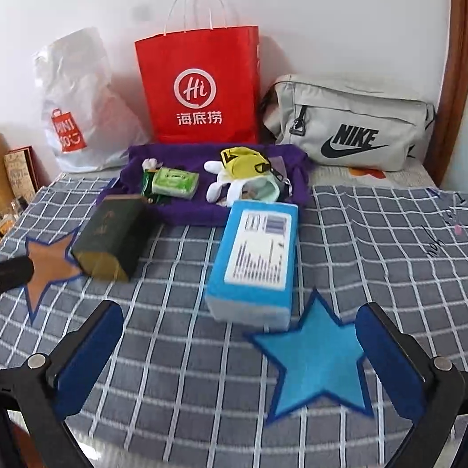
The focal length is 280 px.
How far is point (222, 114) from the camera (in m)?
0.519
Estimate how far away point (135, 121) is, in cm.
54.8
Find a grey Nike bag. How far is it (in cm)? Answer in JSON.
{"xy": [339, 123], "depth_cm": 48.0}
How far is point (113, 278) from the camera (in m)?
0.349
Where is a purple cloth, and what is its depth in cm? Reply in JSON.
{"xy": [185, 157], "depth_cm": 56.5}
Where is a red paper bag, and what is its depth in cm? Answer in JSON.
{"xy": [201, 76], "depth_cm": 46.7}
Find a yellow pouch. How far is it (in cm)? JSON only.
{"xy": [242, 163], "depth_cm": 41.3}
